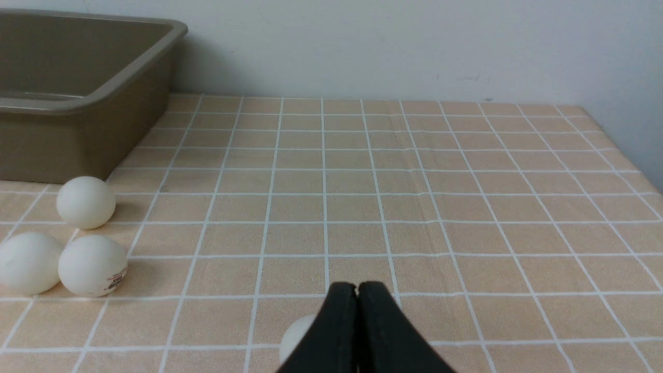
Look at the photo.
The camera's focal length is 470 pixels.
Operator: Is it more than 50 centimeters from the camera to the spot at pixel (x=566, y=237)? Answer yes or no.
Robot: no
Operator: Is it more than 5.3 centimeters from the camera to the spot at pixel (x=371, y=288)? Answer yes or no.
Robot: yes
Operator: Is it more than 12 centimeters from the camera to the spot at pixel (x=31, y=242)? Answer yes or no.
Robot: yes
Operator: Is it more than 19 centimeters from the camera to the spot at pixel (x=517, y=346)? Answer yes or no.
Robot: yes
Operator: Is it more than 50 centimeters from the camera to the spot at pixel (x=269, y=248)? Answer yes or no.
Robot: no
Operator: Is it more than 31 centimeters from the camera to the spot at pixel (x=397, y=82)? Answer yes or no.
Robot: yes
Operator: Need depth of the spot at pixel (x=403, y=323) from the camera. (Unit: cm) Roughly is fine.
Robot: 9 centimeters
